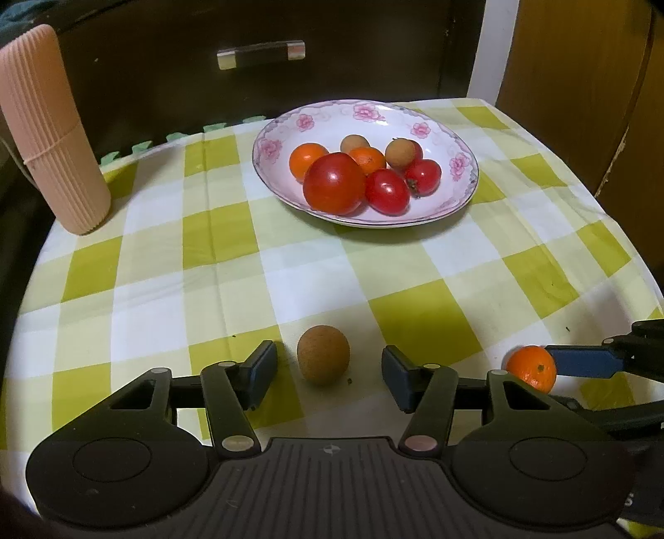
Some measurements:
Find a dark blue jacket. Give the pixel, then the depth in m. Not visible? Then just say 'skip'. skip
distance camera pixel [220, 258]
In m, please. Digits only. 0.198
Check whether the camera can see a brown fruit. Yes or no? yes
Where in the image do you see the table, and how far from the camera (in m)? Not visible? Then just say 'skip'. [174, 265], 0.192 m
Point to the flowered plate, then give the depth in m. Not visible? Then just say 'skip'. [461, 166], 0.226 m
